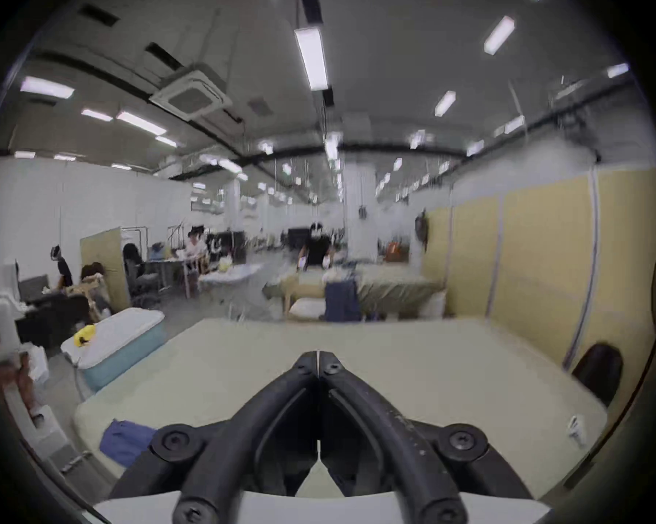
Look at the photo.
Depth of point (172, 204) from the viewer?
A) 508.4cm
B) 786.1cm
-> A) 508.4cm
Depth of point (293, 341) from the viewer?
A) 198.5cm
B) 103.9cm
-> B) 103.9cm
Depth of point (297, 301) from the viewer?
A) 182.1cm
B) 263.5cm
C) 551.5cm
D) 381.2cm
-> A) 182.1cm
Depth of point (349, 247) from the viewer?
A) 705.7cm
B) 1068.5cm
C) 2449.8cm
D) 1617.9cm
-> A) 705.7cm
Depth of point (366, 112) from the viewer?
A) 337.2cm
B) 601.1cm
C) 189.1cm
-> B) 601.1cm
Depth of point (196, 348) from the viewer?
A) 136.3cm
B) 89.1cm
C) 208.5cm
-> B) 89.1cm
